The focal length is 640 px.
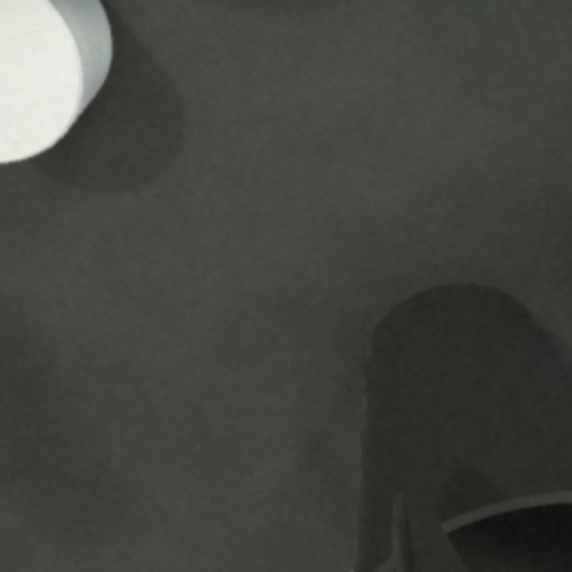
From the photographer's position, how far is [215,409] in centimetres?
21.3

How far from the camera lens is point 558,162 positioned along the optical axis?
16.0 cm

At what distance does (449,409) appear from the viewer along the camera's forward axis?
0.141 metres

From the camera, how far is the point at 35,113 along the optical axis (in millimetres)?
127

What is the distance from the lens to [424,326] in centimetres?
17.1

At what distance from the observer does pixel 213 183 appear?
16.4 centimetres

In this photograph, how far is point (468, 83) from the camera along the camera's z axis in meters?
0.147

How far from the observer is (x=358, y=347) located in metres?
0.197

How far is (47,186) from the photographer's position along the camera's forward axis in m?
0.165
